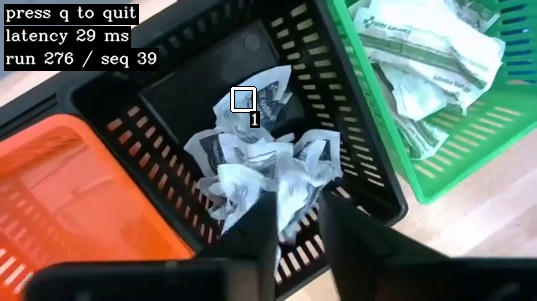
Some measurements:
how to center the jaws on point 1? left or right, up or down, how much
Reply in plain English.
In the wrist camera view, aligning the jaws with point 1 takes a move of 2.6 centimeters left and 3.1 centimeters up.
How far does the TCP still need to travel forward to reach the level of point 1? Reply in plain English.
Only counting the approach direction, point 1 is forward of the fingertip plane by 6.2 centimeters.
